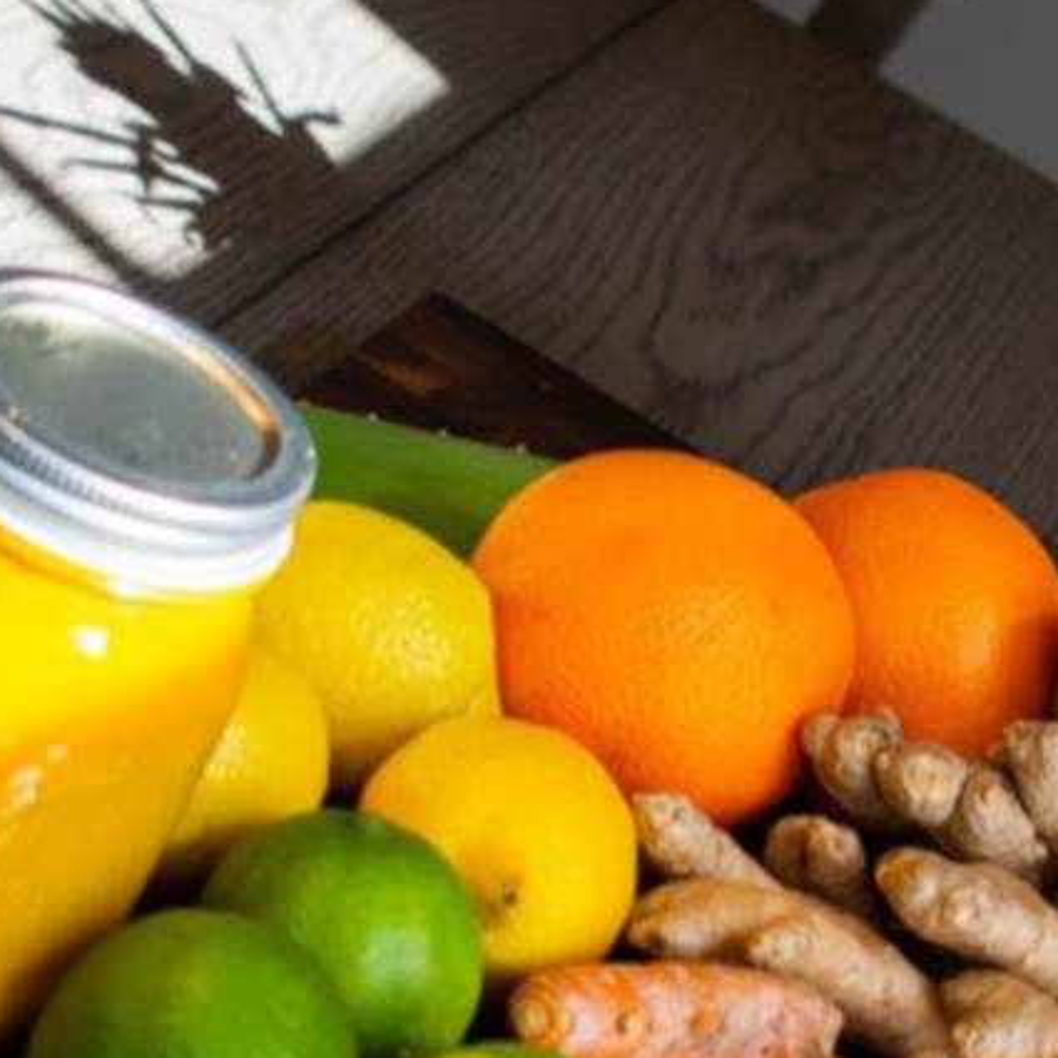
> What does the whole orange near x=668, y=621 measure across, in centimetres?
8.0 centimetres
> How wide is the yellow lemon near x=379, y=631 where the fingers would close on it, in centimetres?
5.1 centimetres
